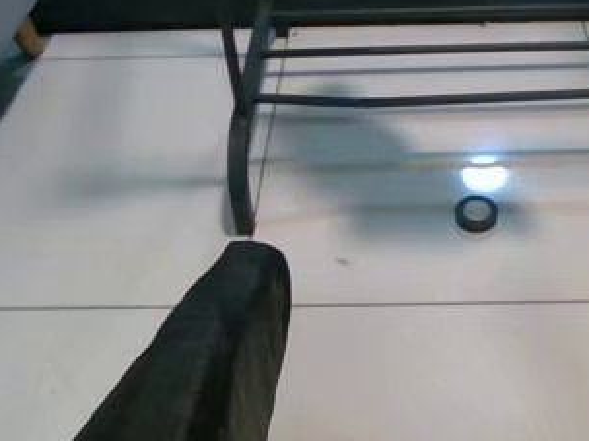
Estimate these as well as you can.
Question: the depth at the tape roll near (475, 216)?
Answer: The depth is 107.2 cm.

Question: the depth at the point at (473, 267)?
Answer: The depth is 102.7 cm.

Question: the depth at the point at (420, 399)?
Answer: The depth is 91.7 cm.

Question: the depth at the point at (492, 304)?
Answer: The depth is 98.3 cm.

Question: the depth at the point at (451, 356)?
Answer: The depth is 94.5 cm.

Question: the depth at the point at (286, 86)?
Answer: The depth is 134.1 cm.

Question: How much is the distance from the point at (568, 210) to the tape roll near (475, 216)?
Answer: Around 13.4 cm.

